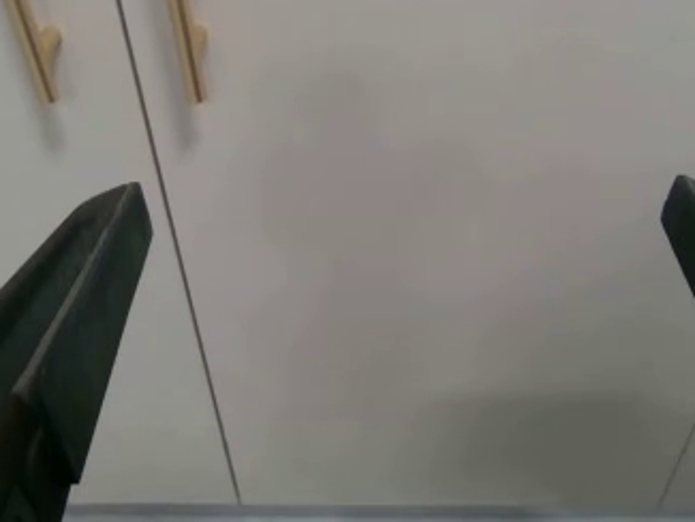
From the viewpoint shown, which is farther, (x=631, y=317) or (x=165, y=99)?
(x=631, y=317)

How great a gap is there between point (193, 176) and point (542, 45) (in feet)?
0.715

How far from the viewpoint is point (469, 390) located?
0.566 meters

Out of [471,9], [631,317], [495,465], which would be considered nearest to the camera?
[471,9]

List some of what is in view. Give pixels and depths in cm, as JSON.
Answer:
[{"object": "cupboard doors", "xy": [385, 159], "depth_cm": 41.8}]

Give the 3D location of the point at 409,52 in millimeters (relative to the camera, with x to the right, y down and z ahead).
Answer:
(33, -112, 371)

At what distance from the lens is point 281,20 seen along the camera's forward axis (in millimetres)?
362

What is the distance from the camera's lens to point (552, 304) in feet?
1.632

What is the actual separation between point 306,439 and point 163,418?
0.125 metres

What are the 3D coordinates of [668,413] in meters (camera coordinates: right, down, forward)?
(0.266, 0.127, 0.578)

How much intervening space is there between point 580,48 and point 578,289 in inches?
7.23

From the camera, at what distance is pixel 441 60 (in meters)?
0.374

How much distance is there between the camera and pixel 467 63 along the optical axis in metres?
0.374

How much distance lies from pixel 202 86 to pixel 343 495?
1.481ft

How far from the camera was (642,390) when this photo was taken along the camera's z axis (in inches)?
22.02

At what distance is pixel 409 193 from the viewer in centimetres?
43.5

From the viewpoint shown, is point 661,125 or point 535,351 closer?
point 661,125

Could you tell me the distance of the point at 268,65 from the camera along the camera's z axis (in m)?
0.379
